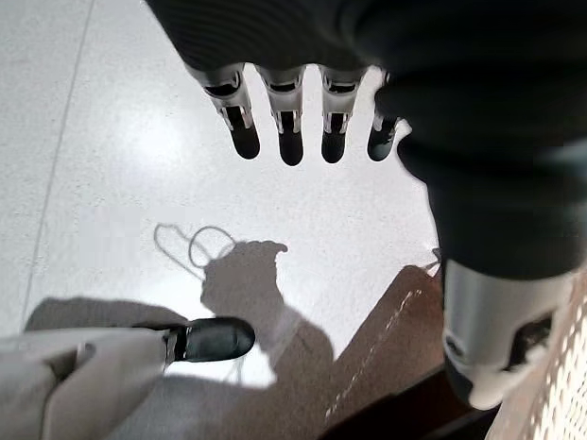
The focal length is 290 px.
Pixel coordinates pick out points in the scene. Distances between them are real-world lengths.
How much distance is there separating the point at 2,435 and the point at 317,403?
1.409ft

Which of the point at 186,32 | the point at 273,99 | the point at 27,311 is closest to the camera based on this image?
the point at 186,32

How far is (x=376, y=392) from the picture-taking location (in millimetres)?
505

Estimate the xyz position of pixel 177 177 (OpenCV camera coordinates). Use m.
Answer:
(-0.197, -0.072, 0.510)

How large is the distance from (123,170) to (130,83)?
0.16 meters

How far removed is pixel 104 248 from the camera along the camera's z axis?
45.5 cm

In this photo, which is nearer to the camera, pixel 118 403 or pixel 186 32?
pixel 186 32

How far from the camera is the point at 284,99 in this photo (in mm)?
146

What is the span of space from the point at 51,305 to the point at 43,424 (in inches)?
12.58

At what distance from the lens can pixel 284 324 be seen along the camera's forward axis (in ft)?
1.64

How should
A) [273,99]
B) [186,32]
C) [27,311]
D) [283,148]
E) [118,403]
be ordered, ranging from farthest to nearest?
[27,311], [118,403], [283,148], [273,99], [186,32]

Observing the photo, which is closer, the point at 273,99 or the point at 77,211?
the point at 273,99

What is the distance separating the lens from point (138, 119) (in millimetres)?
516

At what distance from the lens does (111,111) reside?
1.663 ft

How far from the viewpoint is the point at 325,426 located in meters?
0.47

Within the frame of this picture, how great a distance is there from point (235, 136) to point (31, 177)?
462 mm

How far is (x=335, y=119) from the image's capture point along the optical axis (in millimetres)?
167

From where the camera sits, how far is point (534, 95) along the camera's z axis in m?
0.05

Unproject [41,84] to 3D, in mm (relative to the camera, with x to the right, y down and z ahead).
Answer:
(-401, -215, 489)

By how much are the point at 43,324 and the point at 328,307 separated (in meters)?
0.43

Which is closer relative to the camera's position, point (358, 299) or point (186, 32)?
point (186, 32)

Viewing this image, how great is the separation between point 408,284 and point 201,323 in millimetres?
395

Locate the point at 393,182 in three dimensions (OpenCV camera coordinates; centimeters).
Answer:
(21.3, -7.9, 63.1)
